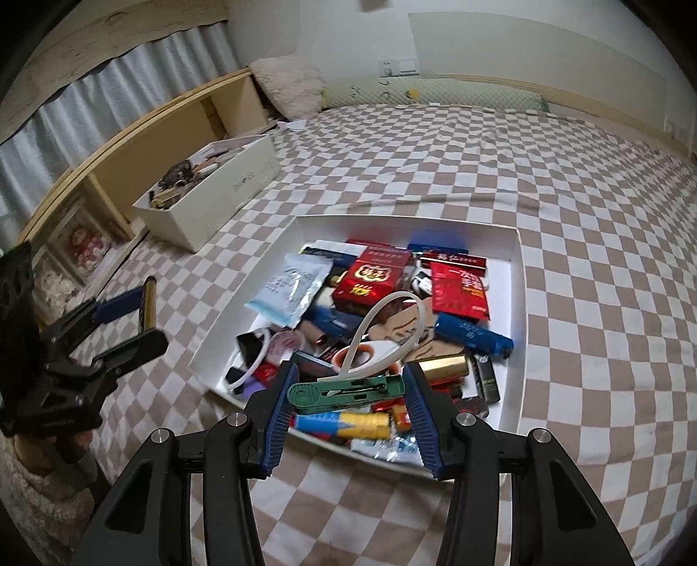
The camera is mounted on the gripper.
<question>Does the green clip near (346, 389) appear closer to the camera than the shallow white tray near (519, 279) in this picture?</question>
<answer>Yes.</answer>
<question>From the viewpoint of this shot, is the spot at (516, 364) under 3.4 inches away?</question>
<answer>No.</answer>
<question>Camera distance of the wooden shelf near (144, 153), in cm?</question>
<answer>65.0 centimetres.</answer>
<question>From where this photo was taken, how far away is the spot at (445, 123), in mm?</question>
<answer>613 millimetres.</answer>
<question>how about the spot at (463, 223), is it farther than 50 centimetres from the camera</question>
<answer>No.</answer>
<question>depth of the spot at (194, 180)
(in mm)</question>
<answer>470 millimetres.</answer>
